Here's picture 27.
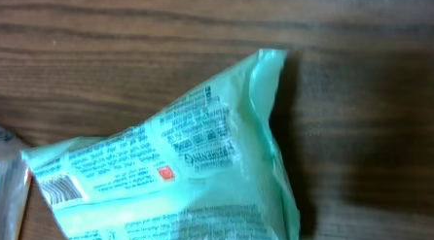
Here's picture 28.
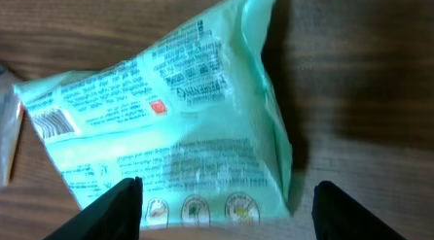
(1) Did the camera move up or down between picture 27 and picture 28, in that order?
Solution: Down
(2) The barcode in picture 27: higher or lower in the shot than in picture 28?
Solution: Lower
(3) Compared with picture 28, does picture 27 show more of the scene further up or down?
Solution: Up
